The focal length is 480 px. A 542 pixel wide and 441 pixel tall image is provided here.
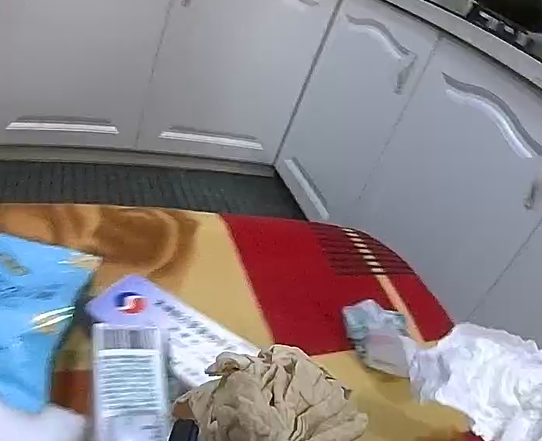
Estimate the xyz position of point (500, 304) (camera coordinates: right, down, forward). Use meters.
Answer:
(0.417, 0.135, 0.789)

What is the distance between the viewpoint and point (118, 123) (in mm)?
1349

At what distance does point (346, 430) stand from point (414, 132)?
101.7cm

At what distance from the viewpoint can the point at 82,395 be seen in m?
0.224

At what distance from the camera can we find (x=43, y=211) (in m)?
0.338

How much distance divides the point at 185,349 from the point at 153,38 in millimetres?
1161

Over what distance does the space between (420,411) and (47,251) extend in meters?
0.266

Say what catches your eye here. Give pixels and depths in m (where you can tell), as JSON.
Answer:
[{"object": "flat white pack", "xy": [176, 320]}, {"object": "crumpled brown paper ball", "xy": [273, 428], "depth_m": 0.091}, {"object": "dark ribbed floor mat", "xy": [58, 178], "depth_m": 1.263}]

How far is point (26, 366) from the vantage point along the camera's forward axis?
18.6cm

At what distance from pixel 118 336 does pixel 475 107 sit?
34.26 inches

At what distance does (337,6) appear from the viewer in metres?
1.332

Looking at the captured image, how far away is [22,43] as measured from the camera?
3.560ft

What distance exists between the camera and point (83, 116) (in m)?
1.291

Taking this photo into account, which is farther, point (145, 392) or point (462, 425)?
point (462, 425)

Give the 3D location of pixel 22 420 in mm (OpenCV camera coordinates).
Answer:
(-108, 81, 173)

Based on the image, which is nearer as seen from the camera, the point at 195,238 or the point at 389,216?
the point at 195,238

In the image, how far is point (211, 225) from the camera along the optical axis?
38.9 centimetres

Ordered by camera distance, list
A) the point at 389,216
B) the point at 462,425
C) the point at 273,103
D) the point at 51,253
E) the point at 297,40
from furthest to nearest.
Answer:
the point at 273,103 > the point at 297,40 > the point at 389,216 > the point at 462,425 > the point at 51,253
